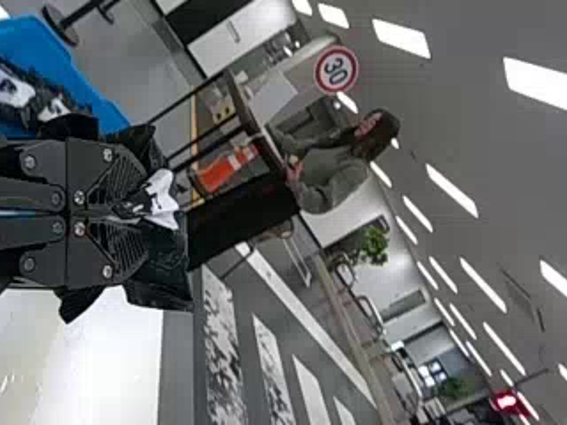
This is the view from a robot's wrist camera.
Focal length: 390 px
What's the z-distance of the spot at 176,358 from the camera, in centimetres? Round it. 190 centimetres, roughly.
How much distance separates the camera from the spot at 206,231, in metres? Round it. 2.02 metres or so.
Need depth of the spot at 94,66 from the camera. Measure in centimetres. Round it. It's roughly 312 centimetres from the lens.
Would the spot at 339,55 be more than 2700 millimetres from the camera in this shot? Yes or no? Yes.
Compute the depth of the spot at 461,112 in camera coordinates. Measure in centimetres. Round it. Somewhere near 382 centimetres.
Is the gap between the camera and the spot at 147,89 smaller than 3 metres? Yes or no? No.
